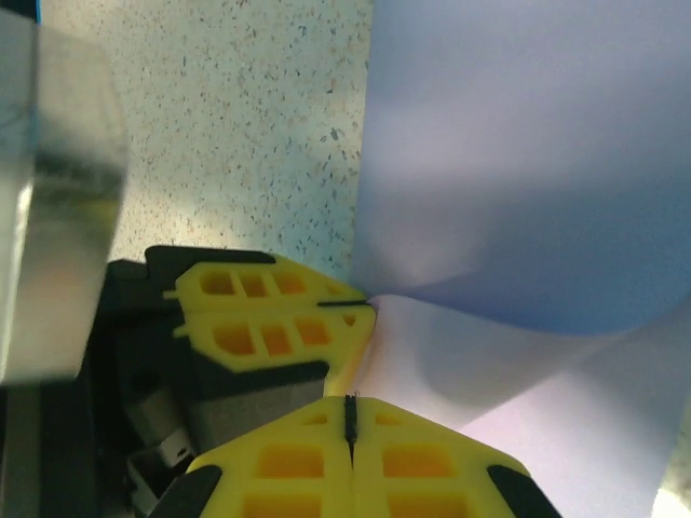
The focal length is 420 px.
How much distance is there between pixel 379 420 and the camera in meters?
0.080

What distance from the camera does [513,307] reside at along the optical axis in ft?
0.364

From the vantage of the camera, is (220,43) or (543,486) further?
(220,43)

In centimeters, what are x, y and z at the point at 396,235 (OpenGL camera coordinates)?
(1.6, 0.9, -13.7)

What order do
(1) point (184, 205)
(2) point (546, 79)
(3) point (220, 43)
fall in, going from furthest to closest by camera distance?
1. (1) point (184, 205)
2. (3) point (220, 43)
3. (2) point (546, 79)

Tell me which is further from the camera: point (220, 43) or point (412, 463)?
point (220, 43)

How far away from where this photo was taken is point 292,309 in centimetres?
12.4

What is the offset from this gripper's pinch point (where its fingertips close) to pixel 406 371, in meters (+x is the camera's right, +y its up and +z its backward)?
(0.018, -0.001, -0.045)

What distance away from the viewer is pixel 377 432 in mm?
73

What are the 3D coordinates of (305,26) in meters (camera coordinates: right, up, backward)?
(-0.016, 0.091, -0.161)

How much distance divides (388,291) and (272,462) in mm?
79

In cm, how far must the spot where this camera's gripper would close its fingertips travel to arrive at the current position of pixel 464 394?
4.5

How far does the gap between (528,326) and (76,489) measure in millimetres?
103

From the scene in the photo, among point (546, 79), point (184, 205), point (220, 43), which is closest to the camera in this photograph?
point (546, 79)

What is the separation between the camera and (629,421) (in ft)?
0.307

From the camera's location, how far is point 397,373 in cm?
14.1

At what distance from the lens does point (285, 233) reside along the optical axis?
18.0cm

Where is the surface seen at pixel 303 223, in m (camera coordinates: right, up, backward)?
(-0.017, 0.016, -0.170)

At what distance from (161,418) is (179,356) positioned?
0.54 inches

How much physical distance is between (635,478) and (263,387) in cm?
8.6

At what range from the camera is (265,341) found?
4.46 inches

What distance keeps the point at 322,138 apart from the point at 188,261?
6.9cm

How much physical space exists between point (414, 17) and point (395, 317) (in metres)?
0.093

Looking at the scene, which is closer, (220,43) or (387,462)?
(387,462)

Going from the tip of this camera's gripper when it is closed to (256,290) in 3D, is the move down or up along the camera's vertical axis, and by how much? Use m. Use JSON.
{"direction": "up", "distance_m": 0.026}

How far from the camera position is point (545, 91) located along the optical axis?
10.1 centimetres

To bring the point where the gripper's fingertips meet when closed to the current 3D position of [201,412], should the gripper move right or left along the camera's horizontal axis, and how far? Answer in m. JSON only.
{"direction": "left", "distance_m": 0.033}
